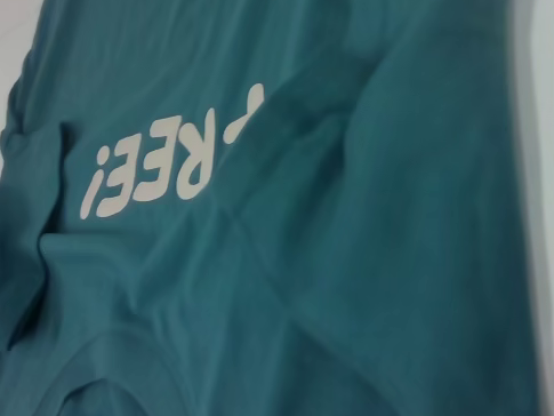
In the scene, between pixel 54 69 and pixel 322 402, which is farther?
pixel 54 69

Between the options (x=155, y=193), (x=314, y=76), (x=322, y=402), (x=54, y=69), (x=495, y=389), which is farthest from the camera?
(x=54, y=69)

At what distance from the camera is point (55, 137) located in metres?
0.519

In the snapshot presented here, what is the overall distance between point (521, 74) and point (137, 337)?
0.236 meters

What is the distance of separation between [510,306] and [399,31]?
0.421ft

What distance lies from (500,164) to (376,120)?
0.052 meters

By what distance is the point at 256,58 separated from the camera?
1.226 feet

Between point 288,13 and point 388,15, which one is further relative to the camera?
point 288,13

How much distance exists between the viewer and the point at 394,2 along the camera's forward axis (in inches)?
11.78

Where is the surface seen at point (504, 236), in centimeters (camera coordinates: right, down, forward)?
(7.8, 1.0, 23.6)

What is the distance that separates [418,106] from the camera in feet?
0.859

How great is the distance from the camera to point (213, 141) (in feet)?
1.247

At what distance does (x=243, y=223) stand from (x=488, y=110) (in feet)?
0.396

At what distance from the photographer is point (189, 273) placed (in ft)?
1.167

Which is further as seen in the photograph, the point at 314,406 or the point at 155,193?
the point at 155,193

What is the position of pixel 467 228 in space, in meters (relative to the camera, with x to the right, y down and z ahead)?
(0.067, 0.007, 0.243)

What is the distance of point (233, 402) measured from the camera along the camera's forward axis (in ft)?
0.986

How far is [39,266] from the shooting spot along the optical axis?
480 millimetres

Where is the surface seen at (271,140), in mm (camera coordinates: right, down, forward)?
(-3, -31, 313)

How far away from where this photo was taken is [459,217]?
245 mm

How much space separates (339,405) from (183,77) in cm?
24.0

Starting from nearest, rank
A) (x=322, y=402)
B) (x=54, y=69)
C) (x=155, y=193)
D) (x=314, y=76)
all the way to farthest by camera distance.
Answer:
(x=322, y=402) < (x=314, y=76) < (x=155, y=193) < (x=54, y=69)

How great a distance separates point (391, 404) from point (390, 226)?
2.51 inches
